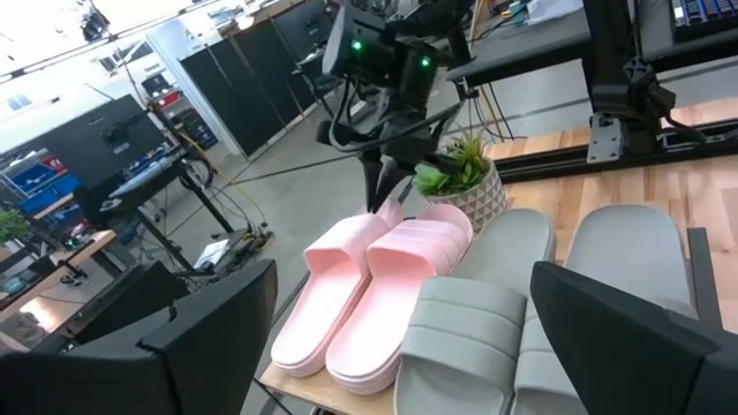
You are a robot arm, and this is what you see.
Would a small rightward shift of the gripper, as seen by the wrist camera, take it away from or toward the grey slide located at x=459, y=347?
Toward.

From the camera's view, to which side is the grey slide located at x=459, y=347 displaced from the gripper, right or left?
Right.

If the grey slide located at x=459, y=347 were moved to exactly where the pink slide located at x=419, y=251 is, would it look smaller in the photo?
Yes.

